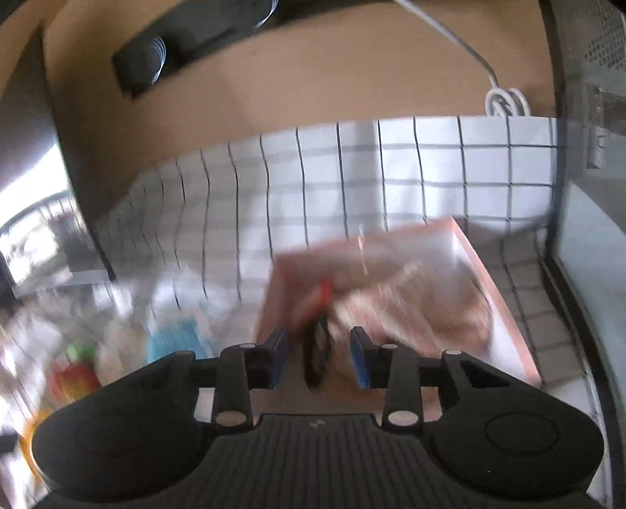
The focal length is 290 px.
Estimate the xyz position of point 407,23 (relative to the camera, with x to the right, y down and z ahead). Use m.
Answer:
(0.101, -0.253, 0.213)

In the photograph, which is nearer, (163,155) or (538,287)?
(538,287)

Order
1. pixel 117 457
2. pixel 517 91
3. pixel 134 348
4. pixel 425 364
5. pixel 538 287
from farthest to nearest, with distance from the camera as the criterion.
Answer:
1. pixel 134 348
2. pixel 538 287
3. pixel 517 91
4. pixel 425 364
5. pixel 117 457

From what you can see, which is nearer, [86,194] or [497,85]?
[497,85]

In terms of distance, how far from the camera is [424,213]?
0.31 m

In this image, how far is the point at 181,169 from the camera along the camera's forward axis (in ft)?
1.12

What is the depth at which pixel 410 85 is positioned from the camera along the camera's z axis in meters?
0.26

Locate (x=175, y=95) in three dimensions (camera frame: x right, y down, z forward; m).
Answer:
(-0.170, -0.210, 0.286)

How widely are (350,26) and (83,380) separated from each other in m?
0.52

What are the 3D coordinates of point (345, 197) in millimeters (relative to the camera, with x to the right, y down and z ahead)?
(38, -75, 321)

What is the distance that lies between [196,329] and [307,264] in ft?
0.46

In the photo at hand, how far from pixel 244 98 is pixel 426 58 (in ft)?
0.69

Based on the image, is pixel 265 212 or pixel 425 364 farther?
pixel 265 212

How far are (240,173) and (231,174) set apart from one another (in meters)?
0.01

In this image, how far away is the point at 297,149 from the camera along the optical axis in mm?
313

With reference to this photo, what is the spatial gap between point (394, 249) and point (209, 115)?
0.874 ft

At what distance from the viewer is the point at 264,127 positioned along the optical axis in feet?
1.01

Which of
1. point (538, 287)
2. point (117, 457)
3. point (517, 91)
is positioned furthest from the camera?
point (538, 287)

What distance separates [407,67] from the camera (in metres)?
0.25

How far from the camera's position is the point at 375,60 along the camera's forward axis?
0.25 m

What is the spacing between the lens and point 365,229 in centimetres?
33.5

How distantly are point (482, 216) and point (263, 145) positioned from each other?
10.26 inches

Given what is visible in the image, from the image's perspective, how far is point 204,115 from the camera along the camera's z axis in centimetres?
30.3
